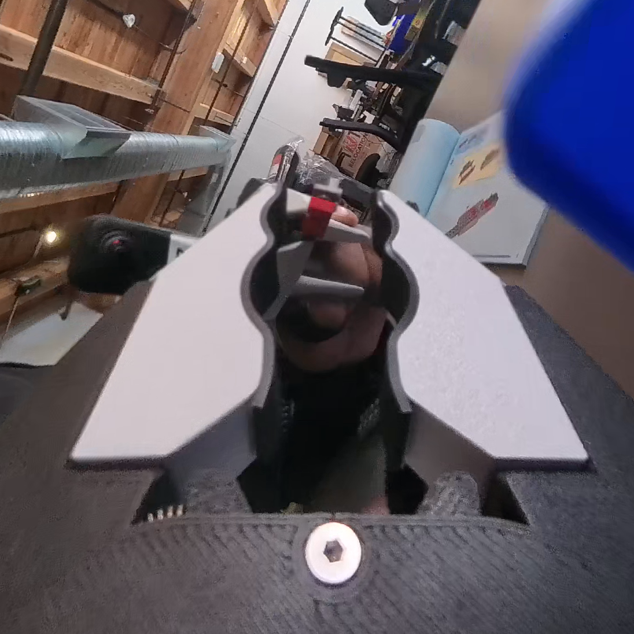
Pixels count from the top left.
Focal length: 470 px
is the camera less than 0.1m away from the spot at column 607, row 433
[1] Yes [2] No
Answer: [1] Yes
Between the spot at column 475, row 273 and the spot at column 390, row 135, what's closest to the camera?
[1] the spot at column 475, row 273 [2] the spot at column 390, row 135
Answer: [1] the spot at column 475, row 273
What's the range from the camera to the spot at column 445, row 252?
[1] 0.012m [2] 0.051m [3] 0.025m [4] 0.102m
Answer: [4] 0.102m
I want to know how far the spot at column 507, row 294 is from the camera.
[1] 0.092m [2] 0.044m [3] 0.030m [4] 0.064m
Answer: [1] 0.092m
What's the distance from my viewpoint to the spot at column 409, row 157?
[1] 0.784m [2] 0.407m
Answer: [2] 0.407m
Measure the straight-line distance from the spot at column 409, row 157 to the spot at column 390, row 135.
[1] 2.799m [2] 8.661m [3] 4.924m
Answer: [1] 2.799m
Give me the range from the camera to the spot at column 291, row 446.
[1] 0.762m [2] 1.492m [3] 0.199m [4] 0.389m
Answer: [4] 0.389m
